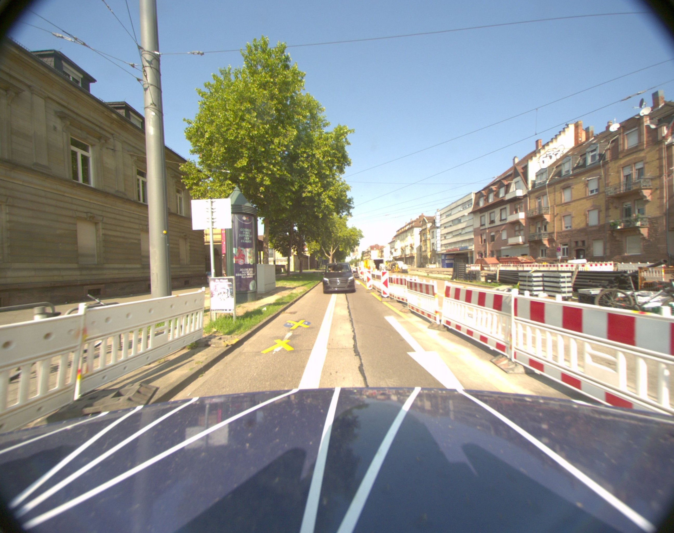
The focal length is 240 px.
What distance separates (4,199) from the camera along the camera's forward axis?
860 centimetres

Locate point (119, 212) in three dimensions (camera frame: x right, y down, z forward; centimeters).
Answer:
(-1207, -313, 1304)

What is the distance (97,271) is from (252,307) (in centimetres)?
858

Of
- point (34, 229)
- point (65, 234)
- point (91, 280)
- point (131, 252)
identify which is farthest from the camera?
point (131, 252)

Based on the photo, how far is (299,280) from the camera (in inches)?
1008

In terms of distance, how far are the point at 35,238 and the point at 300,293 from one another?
11362 millimetres

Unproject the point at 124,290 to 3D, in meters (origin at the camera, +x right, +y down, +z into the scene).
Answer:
(-11.85, 1.21, 13.13)

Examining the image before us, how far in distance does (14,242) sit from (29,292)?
193cm

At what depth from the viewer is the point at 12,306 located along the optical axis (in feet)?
28.5

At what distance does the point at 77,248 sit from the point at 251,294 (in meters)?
8.55

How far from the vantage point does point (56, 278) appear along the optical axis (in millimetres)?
10105

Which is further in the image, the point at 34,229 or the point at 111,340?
the point at 34,229

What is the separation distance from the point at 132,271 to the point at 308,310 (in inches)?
463

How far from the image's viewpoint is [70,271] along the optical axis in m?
10.6

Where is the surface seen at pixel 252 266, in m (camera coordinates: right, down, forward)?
(-3.93, -0.11, 10.86)

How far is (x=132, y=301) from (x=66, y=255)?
3.10m

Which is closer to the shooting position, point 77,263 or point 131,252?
point 77,263

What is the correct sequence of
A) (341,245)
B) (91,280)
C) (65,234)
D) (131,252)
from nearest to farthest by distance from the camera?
(65,234) → (91,280) → (131,252) → (341,245)

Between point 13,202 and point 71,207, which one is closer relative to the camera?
point 13,202

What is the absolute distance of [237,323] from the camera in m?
6.22

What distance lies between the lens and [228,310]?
19.2ft

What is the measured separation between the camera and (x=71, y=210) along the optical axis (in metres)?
10.7

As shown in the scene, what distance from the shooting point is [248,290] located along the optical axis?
10.7 m
